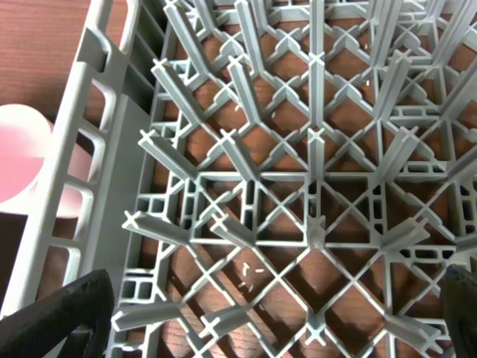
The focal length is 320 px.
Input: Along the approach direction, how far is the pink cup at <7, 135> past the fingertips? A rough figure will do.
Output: Close to 15 centimeters.
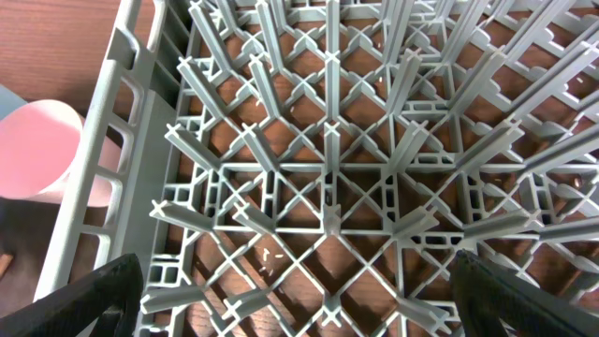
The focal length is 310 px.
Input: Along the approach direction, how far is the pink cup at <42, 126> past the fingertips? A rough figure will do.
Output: Close to 14 centimeters.
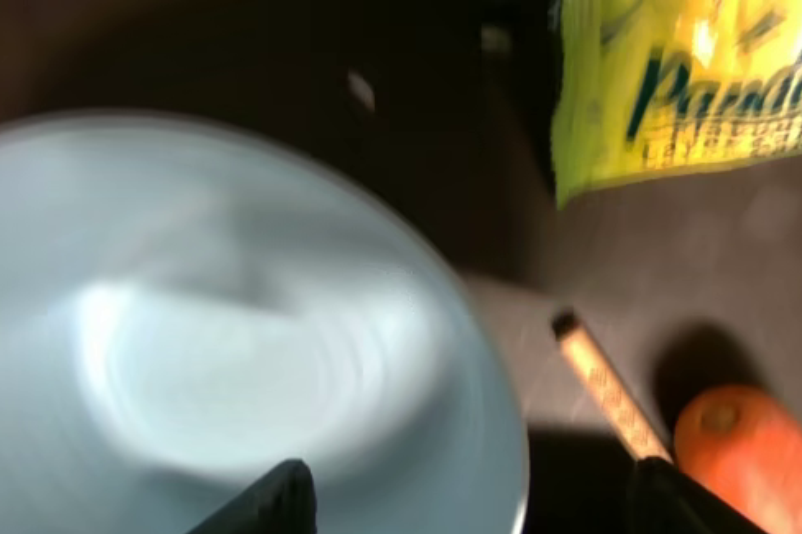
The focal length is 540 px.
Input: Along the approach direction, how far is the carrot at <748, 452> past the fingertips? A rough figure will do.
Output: Close to 2 centimeters.
